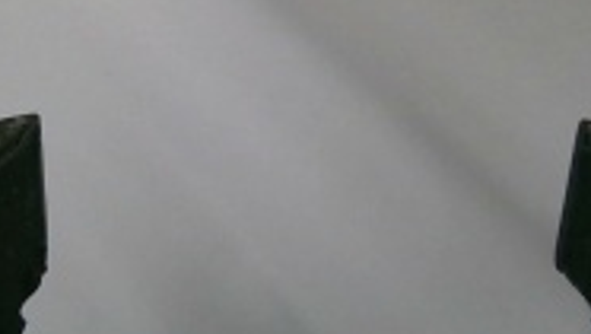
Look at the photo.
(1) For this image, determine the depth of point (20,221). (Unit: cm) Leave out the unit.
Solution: 8.6
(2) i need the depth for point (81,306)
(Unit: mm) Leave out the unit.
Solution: 159
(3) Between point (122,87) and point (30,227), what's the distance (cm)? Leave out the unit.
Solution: 10.5
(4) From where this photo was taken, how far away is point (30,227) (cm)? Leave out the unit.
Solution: 8.9
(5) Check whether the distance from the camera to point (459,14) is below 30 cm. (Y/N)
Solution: Y.
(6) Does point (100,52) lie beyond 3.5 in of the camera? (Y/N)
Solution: Y.
